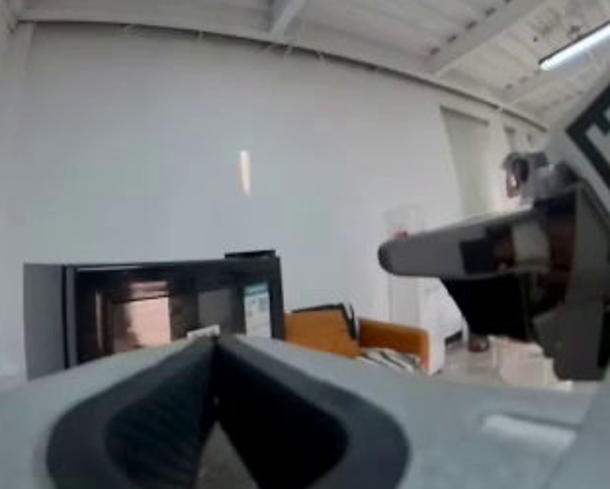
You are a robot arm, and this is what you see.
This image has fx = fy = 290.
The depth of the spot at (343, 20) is 2.12 meters.
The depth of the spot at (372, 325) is 2.01 meters.
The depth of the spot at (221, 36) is 1.87 meters.
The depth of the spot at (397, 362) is 1.70 meters.
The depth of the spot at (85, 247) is 1.37 meters.
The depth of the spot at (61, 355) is 0.27 meters.
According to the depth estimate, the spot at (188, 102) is 1.72 meters from the camera.
